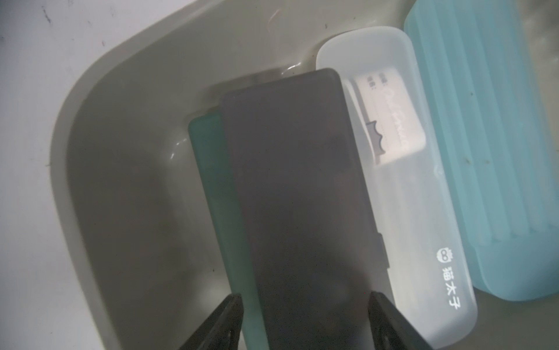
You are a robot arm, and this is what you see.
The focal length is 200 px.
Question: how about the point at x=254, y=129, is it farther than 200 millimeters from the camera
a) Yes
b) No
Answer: b

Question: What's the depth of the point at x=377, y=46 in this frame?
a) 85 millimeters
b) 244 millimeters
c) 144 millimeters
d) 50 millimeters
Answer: c

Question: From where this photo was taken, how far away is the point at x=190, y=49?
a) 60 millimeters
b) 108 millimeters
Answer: b

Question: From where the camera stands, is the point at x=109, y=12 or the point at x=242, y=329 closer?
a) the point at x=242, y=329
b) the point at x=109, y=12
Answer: a

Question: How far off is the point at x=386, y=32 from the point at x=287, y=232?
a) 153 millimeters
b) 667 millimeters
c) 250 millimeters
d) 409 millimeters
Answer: a

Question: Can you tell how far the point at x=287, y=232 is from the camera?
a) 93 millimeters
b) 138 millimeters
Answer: a

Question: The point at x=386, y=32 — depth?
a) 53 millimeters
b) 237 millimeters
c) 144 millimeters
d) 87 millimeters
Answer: c

